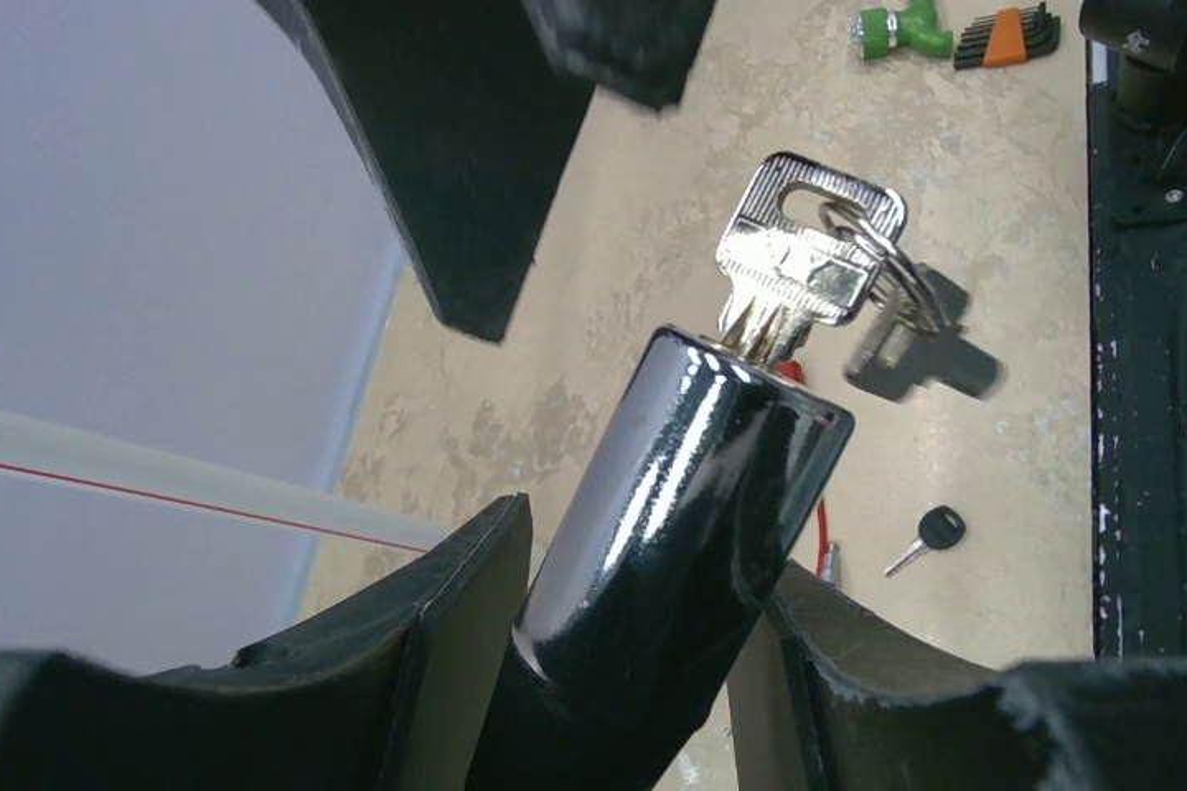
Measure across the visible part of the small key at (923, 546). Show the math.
True size ≈ 5.7 cm
Edges: (897, 573), (956, 513)
Size in pixels = √((956 − 897)² + (573 − 513)²) = 84 px
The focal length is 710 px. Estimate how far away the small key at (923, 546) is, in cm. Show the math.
Depth = focal length × true size ÷ size in pixels = 710 × 5.7 ÷ 84 = 48.2 cm
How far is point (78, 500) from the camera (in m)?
0.585
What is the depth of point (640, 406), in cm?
10.0
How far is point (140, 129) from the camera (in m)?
0.621
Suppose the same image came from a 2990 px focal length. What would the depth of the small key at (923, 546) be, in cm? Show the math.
Depth = focal length × true size ÷ size in pixels = 2990 × 5.7 ÷ 84 = 202.9 cm
